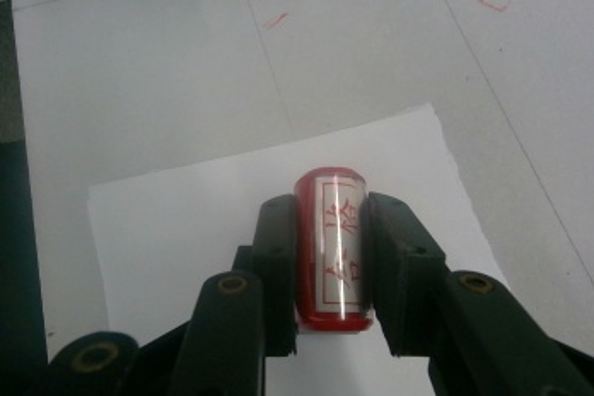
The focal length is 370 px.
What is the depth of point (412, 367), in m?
0.129
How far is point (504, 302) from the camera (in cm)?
6.5
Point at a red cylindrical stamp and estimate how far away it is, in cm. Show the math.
Position in the image: (330, 190)
Edge pixels: (332, 167), (334, 330)
Size in pixels = sqrt((334 - 332)**2 + (330 - 167)**2) = 163 px
Real size ~ 4.1 cm
Distance = focal length * real size / size in pixels = 370 * 4.1 / 163 = 9.3 cm
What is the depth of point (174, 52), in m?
0.165
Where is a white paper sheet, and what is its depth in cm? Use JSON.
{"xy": [174, 217], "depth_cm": 14.2}
